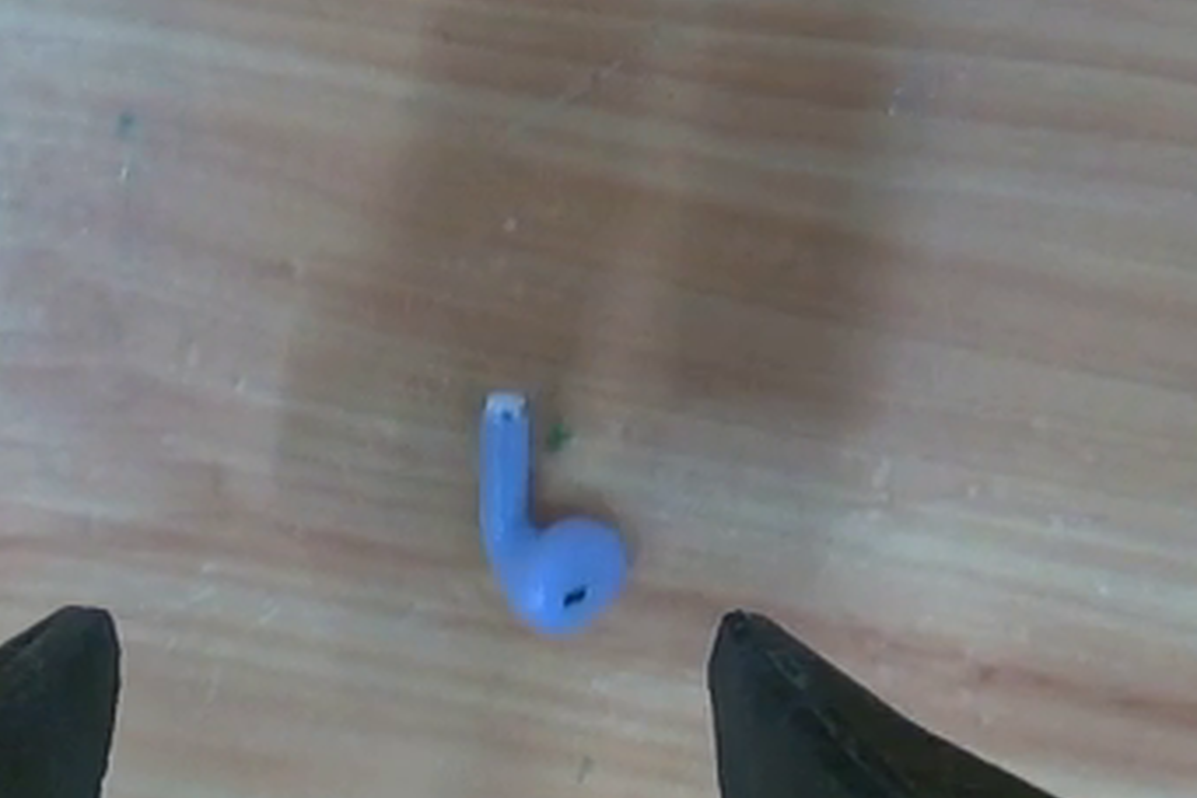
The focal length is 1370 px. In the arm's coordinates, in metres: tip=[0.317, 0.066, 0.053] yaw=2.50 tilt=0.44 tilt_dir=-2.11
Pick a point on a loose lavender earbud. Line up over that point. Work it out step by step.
Loose lavender earbud: pixel (544, 533)
Spot straight below the gripper: (435, 494)
Error right in the picture ≈ 0.015 m
Error up in the picture ≈ -0.004 m
Picture right, in the arm's axes = (cos(yaw), sin(yaw)) = (cos(2.50), sin(2.50)) = (-0.801, 0.598)
Picture up, in the arm's axes = (-sin(yaw), cos(yaw)) = (-0.598, -0.801)
Move = error right × picture right + error up × picture up = 0.015 × (-0.801, 0.598) + (-0.004) × (-0.598, -0.801) = (-0.010, 0.012) m
Target = tip + move = (0.317, 0.066) + (-0.010, 0.012) = (0.307, 0.078) m
Distance to move = √((-0.010)² + 0.012²) = 0.016 m
Lined up already (within 0.02 m)? 0.016 < 0.02, so yes
